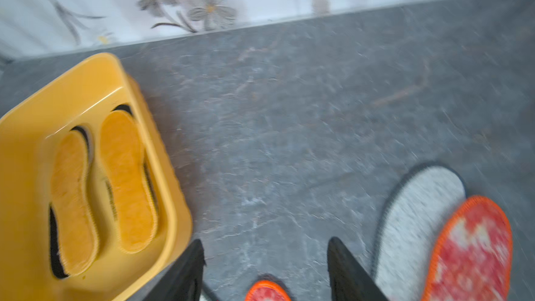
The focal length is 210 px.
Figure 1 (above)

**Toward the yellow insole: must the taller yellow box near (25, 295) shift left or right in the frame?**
right

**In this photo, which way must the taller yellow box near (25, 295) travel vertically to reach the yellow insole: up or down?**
up

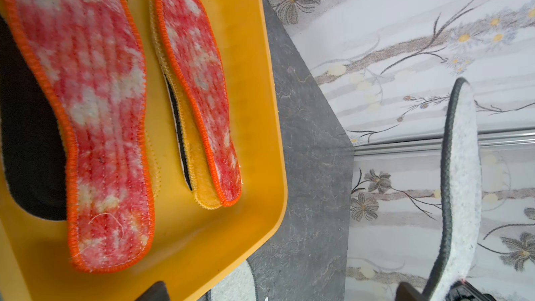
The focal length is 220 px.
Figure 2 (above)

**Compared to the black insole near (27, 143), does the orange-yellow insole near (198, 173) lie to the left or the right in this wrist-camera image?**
right

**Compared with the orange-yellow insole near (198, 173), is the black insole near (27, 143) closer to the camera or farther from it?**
closer

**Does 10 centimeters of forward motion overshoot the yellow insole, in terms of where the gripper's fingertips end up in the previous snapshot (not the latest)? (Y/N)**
N

